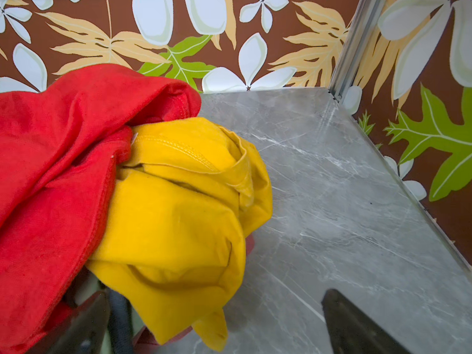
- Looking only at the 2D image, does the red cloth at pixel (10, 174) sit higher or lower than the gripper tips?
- Higher.
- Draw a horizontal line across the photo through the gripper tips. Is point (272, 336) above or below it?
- Below.
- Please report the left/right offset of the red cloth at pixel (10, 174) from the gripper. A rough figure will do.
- Left by 137mm.
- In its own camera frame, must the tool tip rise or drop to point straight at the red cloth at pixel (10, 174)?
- Up.
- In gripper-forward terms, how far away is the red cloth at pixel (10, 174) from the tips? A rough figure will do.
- Approximately 72mm.
